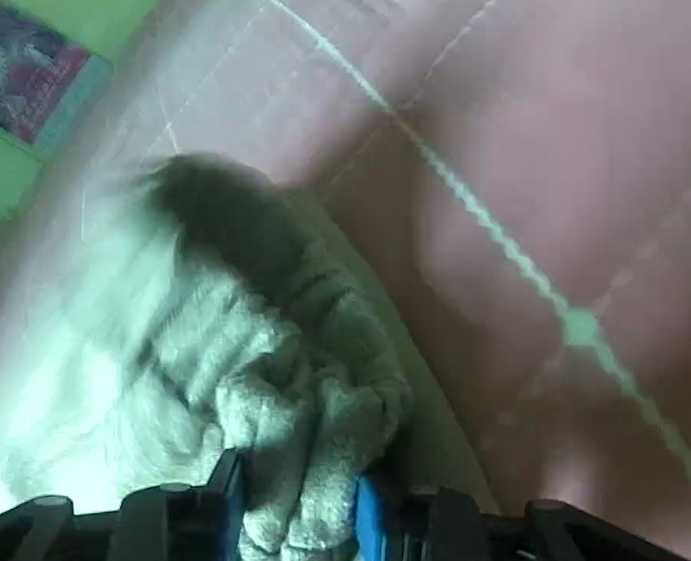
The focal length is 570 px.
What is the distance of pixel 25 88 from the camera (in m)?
1.613

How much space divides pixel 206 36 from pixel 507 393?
664 mm

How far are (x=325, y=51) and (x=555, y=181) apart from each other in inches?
9.82

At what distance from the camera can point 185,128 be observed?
536 mm

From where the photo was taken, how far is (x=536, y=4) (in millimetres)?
233

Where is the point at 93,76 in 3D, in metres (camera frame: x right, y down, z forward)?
(-0.812, -0.692, 1.683)

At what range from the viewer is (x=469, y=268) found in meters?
0.190

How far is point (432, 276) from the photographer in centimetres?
20.0

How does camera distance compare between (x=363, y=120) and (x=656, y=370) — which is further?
(x=363, y=120)

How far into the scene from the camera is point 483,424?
155 mm

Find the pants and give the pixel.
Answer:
(284,394)

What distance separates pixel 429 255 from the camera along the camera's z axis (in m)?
0.207

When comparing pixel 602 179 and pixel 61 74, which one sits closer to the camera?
pixel 602 179

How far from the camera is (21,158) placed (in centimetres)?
173.6

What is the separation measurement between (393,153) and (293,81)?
16.6 centimetres

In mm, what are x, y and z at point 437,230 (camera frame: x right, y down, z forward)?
(34, -19, 210)

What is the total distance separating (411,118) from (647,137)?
12.4 cm

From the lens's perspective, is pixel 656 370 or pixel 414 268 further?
pixel 414 268
